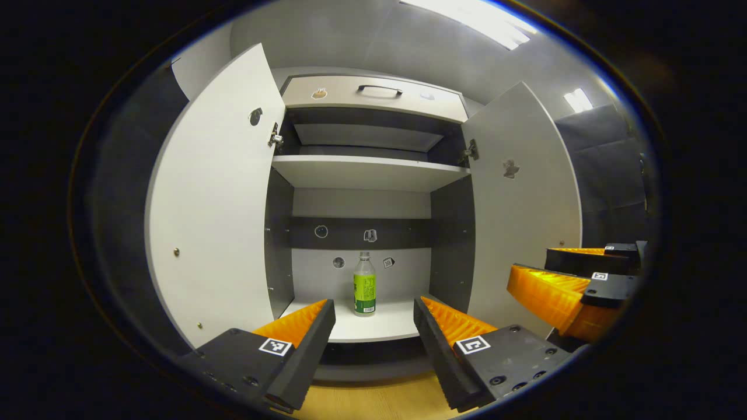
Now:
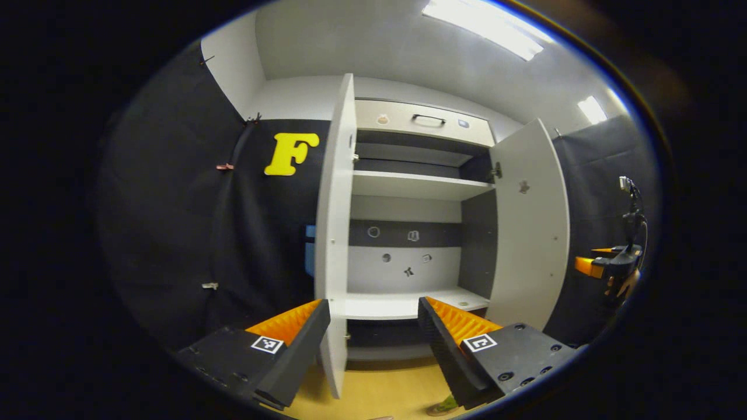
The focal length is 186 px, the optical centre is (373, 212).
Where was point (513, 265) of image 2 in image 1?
[498, 276]
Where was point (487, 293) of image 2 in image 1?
[463, 305]
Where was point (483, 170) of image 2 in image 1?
[455, 151]
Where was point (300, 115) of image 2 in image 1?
hidden
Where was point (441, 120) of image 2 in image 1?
[396, 91]
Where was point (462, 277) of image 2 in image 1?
[434, 285]
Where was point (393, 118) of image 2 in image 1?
[333, 90]
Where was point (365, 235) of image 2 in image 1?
[311, 236]
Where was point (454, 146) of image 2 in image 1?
[416, 123]
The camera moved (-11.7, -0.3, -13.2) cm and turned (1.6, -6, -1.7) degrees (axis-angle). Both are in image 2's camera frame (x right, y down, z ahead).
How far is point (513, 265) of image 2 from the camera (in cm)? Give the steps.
Same point in image 1: (498, 276)
Lens distortion: too large to triangulate
Depth by eye ≈ 40.5 cm
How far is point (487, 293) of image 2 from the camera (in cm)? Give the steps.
Same point in image 1: (463, 305)
Lens distortion: too large to triangulate
Depth by eye ≈ 51.0 cm
